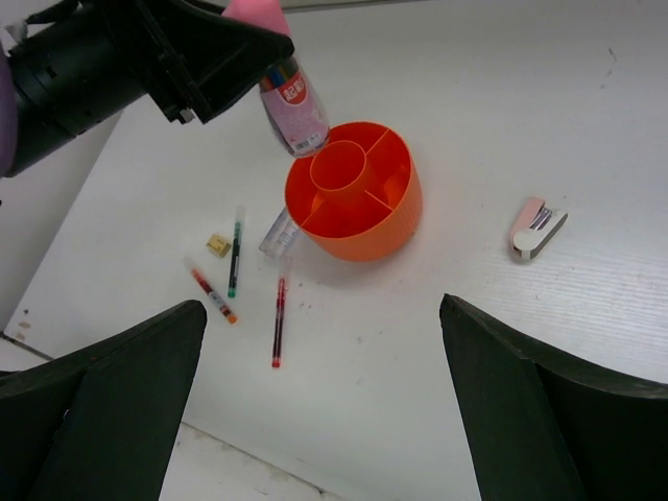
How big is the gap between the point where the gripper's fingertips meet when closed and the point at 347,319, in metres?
0.344

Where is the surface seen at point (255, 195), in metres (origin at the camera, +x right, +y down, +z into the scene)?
(-0.120, -0.085, 0.611)

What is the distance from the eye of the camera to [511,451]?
9.0 cm

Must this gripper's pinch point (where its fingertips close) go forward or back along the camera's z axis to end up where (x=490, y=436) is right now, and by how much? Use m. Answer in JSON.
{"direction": "back", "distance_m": 0.047}

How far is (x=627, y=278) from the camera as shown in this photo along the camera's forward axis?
40.0 cm

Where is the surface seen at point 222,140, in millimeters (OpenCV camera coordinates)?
(-188, -187, 683)

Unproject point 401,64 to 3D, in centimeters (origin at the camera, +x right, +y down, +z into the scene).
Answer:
(9.7, -28.0, 60.7)

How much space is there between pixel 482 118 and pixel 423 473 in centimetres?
41.9

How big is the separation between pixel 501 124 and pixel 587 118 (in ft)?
0.306

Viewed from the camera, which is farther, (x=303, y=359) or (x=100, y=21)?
(x=303, y=359)

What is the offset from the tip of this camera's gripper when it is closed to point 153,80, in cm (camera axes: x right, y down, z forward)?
(-10.5, -12.3, 9.7)

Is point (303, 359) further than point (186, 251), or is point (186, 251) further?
point (186, 251)

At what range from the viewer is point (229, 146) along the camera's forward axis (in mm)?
672

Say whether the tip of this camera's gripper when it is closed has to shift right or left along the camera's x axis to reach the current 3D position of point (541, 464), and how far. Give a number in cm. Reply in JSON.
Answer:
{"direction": "right", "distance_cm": 4.4}

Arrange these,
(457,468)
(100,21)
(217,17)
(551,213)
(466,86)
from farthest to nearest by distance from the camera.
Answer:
(466,86) > (551,213) > (457,468) > (217,17) > (100,21)

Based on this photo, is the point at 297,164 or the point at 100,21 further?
the point at 297,164

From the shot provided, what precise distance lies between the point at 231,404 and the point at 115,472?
0.439 metres

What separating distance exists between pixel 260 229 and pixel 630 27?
53.3cm

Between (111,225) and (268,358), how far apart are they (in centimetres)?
40.3

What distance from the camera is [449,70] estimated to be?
57.1 centimetres

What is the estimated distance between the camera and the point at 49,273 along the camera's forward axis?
2.347 feet

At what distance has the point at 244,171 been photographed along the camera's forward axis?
638mm

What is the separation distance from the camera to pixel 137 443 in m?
0.099

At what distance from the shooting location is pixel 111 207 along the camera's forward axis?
72.3 cm

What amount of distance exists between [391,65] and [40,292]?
2.288 feet

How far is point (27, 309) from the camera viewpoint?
70.3 centimetres

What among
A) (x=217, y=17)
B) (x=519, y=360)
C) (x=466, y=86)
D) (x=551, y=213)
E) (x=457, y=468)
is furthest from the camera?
(x=466, y=86)
